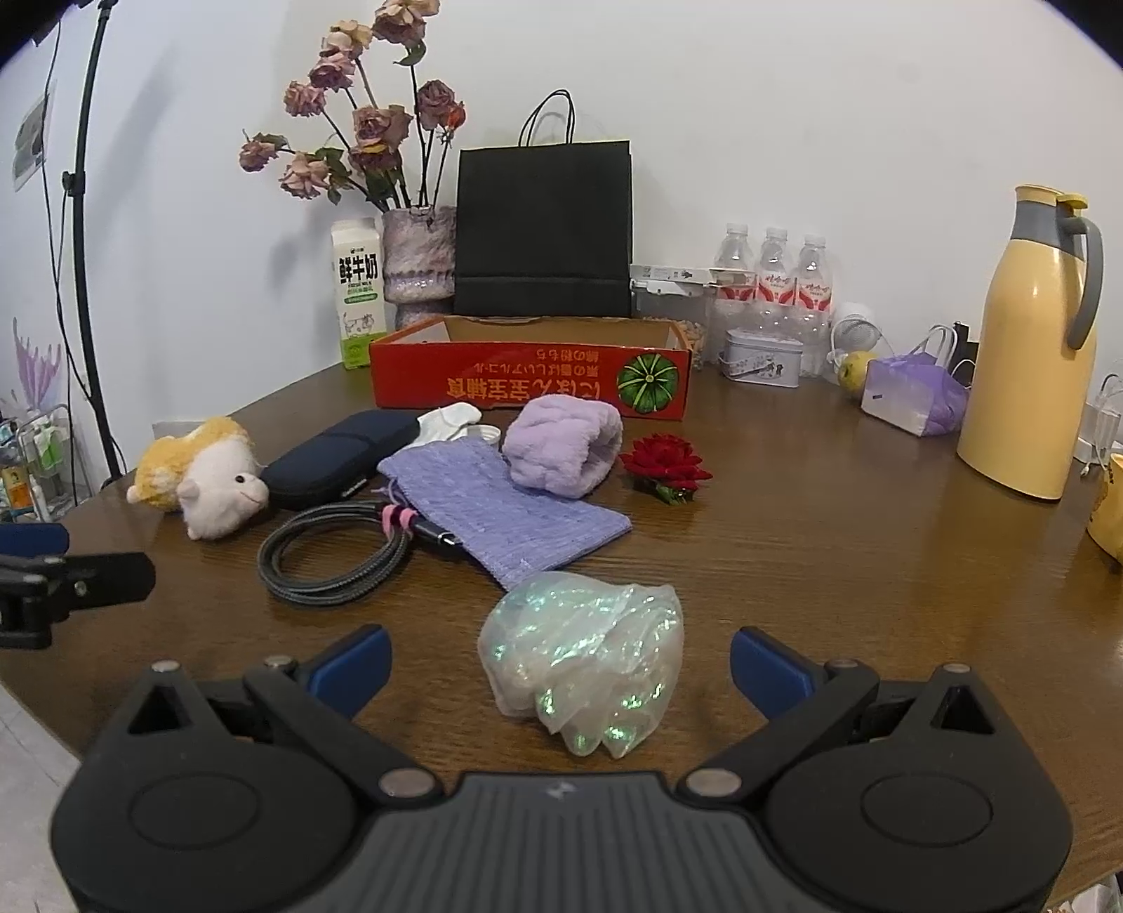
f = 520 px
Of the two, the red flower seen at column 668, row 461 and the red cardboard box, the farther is the red cardboard box.
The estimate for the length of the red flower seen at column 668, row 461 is 6.0 cm.
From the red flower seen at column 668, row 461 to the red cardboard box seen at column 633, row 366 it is 17.3 cm.
